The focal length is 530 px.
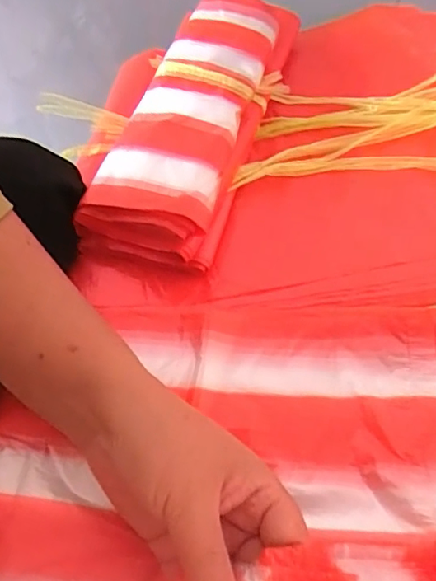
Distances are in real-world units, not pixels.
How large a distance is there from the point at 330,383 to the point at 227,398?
68 millimetres

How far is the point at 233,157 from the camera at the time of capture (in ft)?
1.509

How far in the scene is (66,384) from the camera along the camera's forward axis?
295mm

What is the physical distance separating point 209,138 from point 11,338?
238mm

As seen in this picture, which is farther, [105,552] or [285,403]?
[285,403]

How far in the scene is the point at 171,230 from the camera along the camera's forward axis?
0.394 m

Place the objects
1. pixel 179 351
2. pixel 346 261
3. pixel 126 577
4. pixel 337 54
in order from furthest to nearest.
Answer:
pixel 337 54 → pixel 346 261 → pixel 179 351 → pixel 126 577

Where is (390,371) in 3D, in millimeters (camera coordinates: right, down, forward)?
(111, 52, 351)

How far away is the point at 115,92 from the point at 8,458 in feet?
1.554

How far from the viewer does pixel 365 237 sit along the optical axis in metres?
0.444

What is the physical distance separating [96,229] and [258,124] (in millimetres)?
203

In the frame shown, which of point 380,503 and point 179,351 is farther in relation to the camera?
point 179,351

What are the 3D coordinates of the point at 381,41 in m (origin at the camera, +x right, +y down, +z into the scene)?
(0.183, -0.280, 0.605)

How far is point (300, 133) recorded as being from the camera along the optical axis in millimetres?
523

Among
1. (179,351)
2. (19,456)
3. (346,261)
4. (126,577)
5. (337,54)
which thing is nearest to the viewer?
(126,577)

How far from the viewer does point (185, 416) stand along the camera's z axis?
0.936 ft

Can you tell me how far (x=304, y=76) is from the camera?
64.9 centimetres

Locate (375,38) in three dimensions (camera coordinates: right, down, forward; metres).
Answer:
(0.178, -0.286, 0.610)

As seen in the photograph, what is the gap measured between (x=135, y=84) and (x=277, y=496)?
1.636 ft

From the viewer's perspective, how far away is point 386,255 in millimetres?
437

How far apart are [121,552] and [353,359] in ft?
0.619

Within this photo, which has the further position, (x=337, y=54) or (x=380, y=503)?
(x=337, y=54)

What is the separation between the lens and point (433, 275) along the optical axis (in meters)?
0.427
